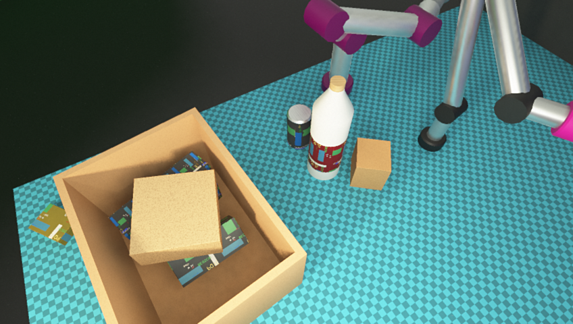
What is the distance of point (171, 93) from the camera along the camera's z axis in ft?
7.498

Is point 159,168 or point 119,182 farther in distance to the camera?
point 159,168

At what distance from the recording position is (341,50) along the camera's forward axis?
2.860ft

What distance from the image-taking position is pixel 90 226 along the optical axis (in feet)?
1.923

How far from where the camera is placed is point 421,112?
96.5 cm

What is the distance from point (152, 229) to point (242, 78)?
6.390 ft

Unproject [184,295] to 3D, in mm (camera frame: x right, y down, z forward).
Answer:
(-223, 291, 680)

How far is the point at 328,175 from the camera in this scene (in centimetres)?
82.0

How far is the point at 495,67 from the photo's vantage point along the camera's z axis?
107.5 centimetres

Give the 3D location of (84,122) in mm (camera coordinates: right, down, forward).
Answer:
(-1390, -272, 2140)

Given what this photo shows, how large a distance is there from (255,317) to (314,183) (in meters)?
0.354

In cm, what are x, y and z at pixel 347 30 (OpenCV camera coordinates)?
(15.3, -32.9, 77.9)

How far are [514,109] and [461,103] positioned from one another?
22.1 cm

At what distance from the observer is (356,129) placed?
3.049ft

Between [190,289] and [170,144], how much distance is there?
0.325m

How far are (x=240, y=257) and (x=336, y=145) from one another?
0.341 metres

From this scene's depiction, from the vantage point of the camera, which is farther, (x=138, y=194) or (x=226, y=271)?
(x=226, y=271)

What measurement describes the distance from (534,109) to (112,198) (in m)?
0.862

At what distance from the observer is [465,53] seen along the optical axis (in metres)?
0.661

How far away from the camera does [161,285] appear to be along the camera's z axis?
691 millimetres
